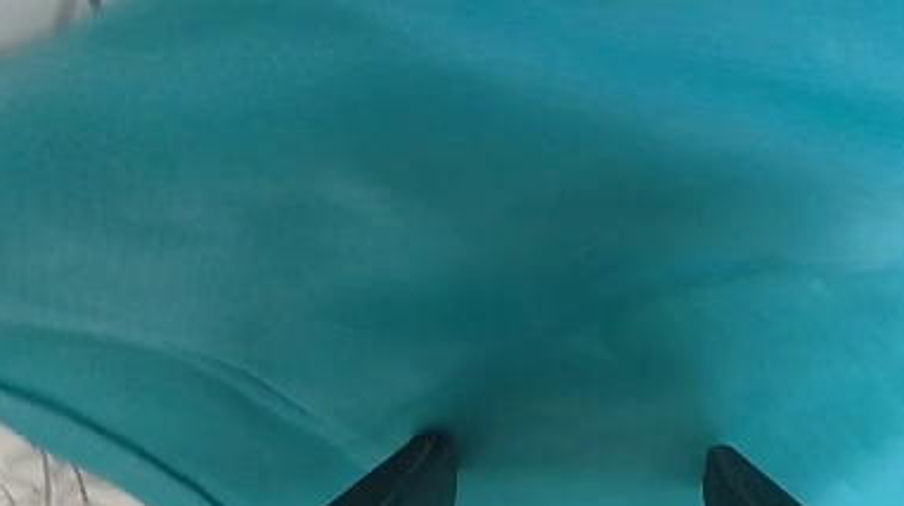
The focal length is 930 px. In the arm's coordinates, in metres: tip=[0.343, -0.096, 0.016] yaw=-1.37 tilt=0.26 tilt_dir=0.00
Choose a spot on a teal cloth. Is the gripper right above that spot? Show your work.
Teal cloth: at (879, 133)
Spot straight below the gripper: (570, 441)
Gap right in the picture ≈ 0.041 m
Gap up in the picture ≈ 0.055 m
Picture right, in the arm's axes = (cos(yaw), sin(yaw)) = (cos(-1.37), sin(-1.37)) = (0.199, -0.980)
Picture up, in the arm's axes = (-sin(yaw), cos(yaw)) = (0.980, 0.199)
Move = gap right × picture right + gap up × picture up = 0.041 × (0.199, -0.980) + 0.055 × (0.980, 0.199) = (0.062, -0.029) m
Goal = tip + move = (0.343, -0.096) + (0.062, -0.029) = (0.405, -0.125) m
Length of the move = √(0.062² + (-0.029)²) = 0.068 m
Lined up (within 0.02 m)? 0.068 ≥ 0.02, so no
